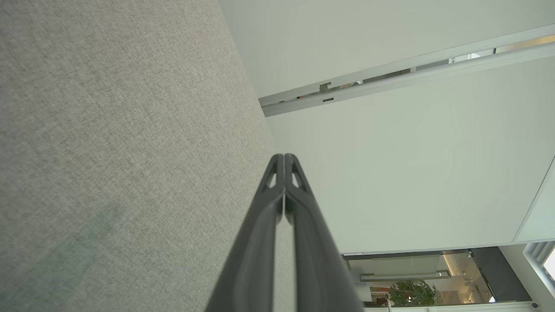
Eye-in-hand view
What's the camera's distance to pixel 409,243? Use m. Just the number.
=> 1.051
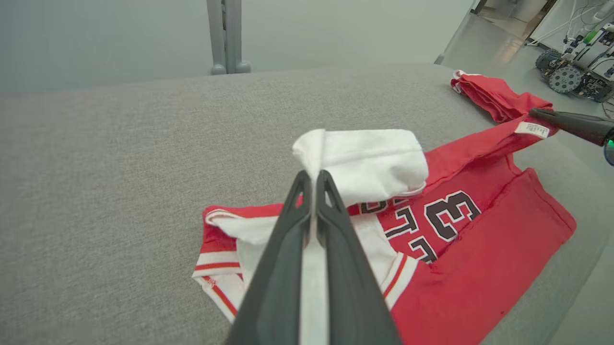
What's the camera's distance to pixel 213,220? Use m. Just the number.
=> 0.182
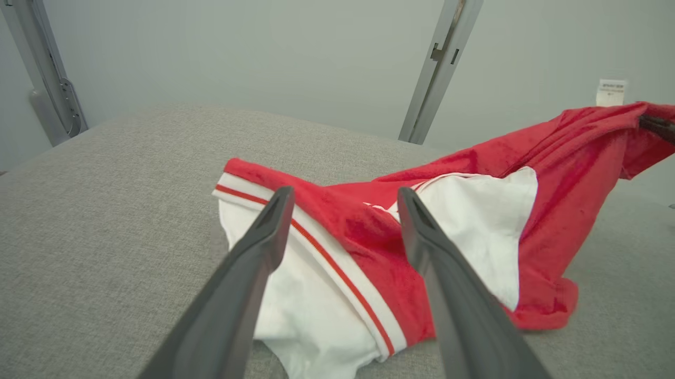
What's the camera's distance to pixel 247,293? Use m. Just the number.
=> 0.066
